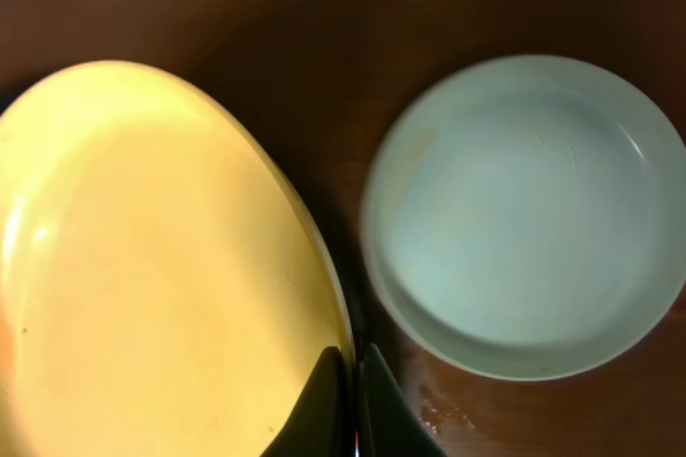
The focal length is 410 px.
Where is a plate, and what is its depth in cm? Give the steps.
Pixel: (530, 227)
Opposite edges: (499, 377), (563, 58)
Apparent size = √((563 − 499)² + (377 − 58)²) = 325 px
Actual size ≈ 19.2 cm
Distance = focal length × actual size / apparent size = 410 × 19.2 / 325 = 24.2 cm
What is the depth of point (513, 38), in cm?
24.4
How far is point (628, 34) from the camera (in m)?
0.241
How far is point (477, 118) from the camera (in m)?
0.245
